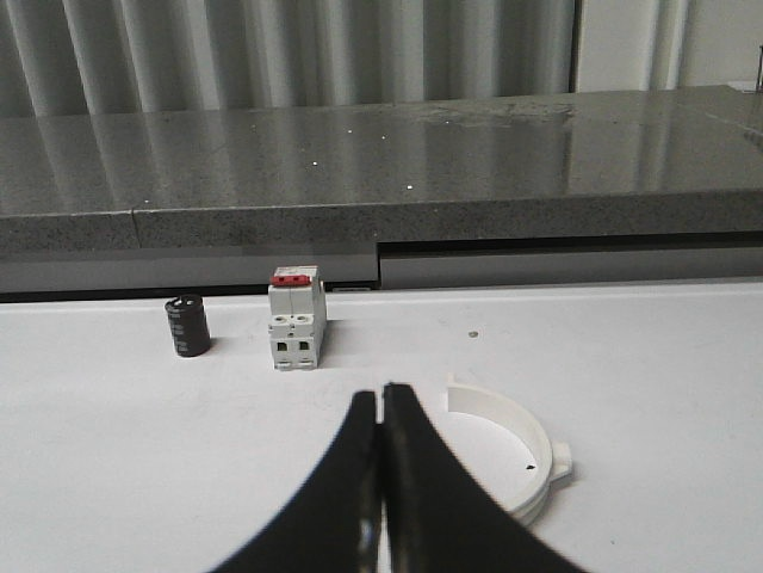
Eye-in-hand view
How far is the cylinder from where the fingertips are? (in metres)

0.403

